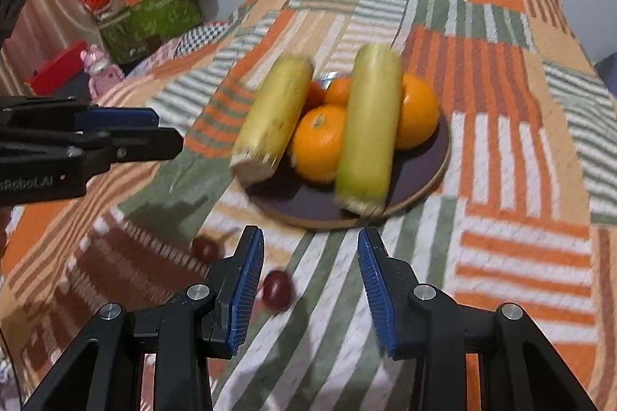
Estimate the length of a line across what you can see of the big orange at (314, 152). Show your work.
Physical size ≈ 6.0 cm
Edges: (310, 182), (322, 106)
Size in pixels = √((322 − 310)² + (182 − 106)²) = 77 px
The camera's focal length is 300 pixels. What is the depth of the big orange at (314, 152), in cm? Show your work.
Depth = focal length × physical size / size in pixels = 300 × 6.0 / 77 = 23.4 cm
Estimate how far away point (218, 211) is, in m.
0.238
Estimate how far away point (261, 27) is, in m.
0.440
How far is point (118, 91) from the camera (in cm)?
38.7
